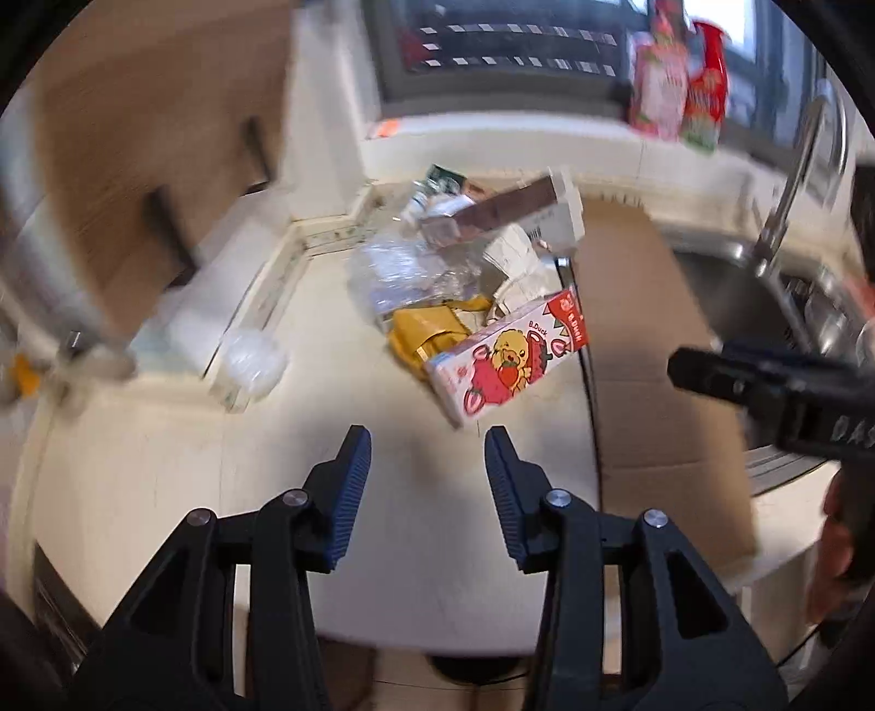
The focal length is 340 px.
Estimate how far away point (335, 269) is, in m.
0.42
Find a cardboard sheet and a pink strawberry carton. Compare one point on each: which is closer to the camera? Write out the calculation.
Cardboard sheet: at (670, 448), depth: about 24.0 cm
Pink strawberry carton: at (475, 376), depth: about 26.6 cm
Comparison: 24.0 < 26.6
Answer: cardboard sheet
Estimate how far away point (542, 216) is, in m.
0.32
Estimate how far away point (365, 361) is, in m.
0.33
